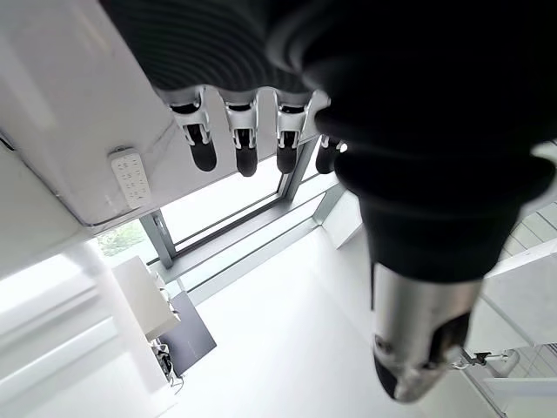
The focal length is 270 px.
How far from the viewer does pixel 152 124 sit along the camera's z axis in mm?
697

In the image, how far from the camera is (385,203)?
0.176ft

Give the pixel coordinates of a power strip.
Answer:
(131, 176)

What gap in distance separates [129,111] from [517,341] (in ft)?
7.793

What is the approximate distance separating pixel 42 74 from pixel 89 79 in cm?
7.4

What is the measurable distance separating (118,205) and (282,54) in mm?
928

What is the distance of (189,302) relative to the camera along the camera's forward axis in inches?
53.67

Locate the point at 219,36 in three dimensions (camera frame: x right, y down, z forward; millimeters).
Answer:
(-14, -42, 61)

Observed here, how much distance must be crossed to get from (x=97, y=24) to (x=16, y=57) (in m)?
0.142

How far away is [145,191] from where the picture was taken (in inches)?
32.76

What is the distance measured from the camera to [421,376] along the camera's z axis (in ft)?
0.232

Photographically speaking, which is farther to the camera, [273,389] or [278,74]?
[273,389]

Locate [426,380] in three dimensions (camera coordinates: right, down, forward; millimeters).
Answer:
(39, 42, 73)

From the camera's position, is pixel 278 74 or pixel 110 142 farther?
pixel 110 142

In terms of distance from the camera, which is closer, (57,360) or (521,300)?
(57,360)

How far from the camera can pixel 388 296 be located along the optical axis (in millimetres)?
68

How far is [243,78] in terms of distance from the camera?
0.073 m

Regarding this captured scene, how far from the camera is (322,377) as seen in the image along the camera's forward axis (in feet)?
7.650
